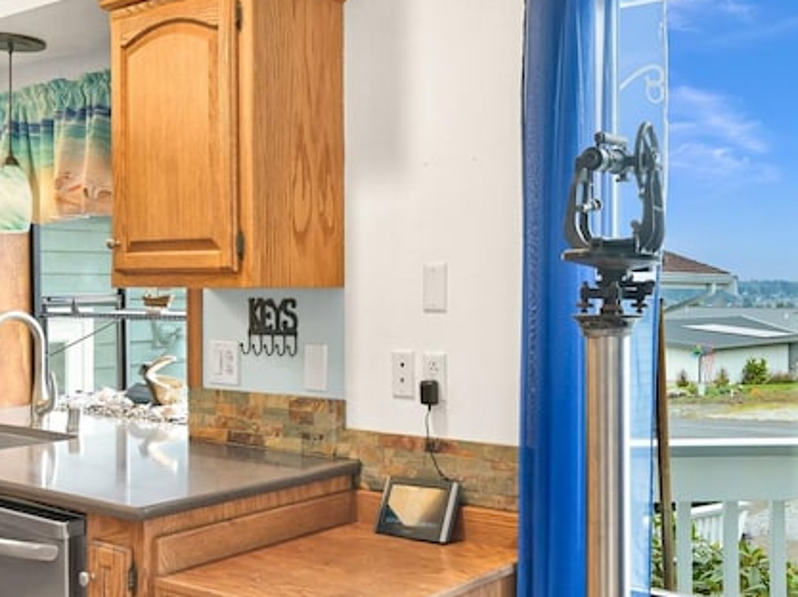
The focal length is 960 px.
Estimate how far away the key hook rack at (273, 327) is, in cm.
258.6
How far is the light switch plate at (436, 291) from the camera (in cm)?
228.1
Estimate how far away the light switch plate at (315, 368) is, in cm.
250.0
